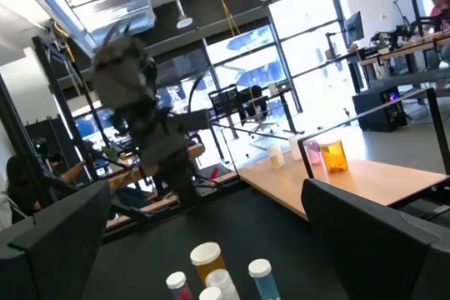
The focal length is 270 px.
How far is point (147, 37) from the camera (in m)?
3.81
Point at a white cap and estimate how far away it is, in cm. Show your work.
Pixel: (259, 267)
Edges: (248, 268), (271, 268)
Span in the image = 271 − 248 = 23 px
Physical span ≈ 2.6 cm
Depth = focal length × physical span ÷ span in the image = 270 × 2.6 ÷ 23 = 30.5 cm
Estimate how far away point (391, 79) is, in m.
2.93
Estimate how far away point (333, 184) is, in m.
0.49
